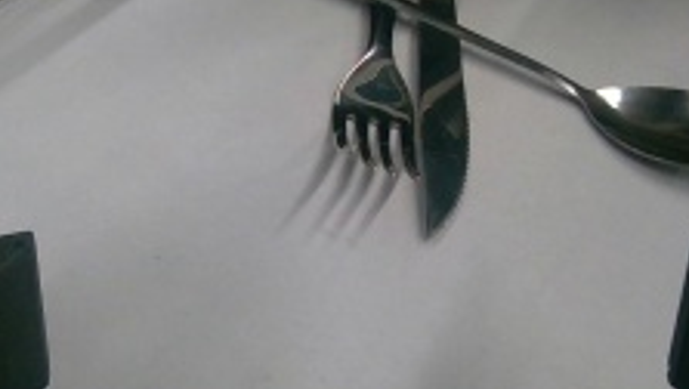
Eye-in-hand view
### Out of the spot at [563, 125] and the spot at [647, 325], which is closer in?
spot at [647, 325]

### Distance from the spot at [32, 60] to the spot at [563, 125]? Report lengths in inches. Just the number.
6.4

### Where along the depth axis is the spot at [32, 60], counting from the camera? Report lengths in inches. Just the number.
7.6

